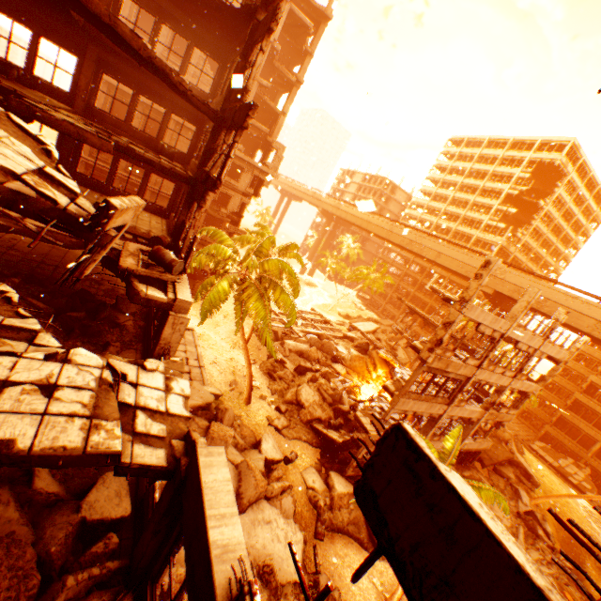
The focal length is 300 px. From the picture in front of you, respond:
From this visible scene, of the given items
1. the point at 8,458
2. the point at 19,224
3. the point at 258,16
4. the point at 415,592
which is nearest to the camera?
the point at 415,592

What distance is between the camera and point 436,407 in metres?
18.3

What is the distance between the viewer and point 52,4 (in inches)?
361

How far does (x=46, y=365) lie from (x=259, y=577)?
11937 mm

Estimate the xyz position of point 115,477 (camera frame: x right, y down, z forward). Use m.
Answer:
(-3.73, 3.58, 6.08)

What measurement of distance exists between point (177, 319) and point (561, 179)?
71.7 metres

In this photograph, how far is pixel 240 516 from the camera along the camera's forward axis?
1279 cm

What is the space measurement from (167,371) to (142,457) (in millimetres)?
2335

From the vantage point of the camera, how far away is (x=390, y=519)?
6.37 feet

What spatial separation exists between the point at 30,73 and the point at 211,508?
1742 cm

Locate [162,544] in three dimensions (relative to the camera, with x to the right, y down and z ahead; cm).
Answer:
(-226, 400, 493)

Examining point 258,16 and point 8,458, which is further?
point 258,16

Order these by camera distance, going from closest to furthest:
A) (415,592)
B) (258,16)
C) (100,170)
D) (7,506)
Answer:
1. (415,592)
2. (7,506)
3. (258,16)
4. (100,170)

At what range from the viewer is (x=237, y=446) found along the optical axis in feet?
53.8

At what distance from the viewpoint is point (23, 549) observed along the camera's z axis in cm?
420

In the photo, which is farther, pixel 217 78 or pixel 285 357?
pixel 285 357

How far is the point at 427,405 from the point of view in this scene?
58.3 ft

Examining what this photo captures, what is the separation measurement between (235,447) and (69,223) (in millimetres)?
15059

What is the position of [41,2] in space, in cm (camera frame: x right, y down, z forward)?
(-823, -948, 955)

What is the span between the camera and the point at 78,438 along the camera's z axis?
399cm

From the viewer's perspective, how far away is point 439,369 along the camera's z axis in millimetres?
16719

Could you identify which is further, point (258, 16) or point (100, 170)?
point (100, 170)

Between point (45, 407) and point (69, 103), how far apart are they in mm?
14754
